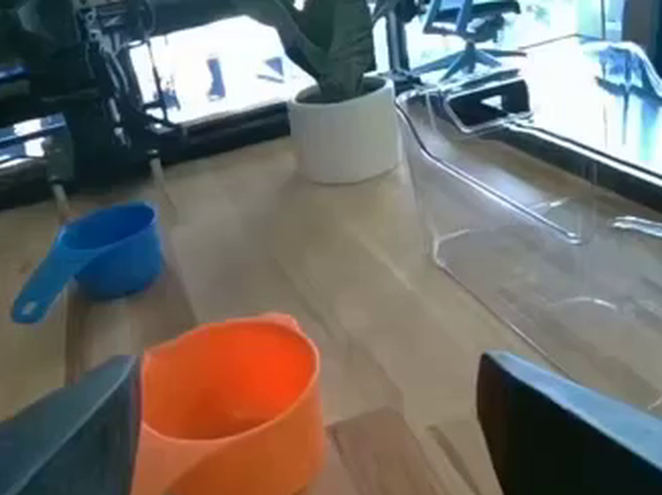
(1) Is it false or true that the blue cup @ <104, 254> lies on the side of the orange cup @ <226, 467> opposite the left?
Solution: false
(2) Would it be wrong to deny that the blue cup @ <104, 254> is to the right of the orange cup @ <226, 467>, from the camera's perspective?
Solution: no
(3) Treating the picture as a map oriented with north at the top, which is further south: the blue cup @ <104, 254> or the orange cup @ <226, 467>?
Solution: the orange cup
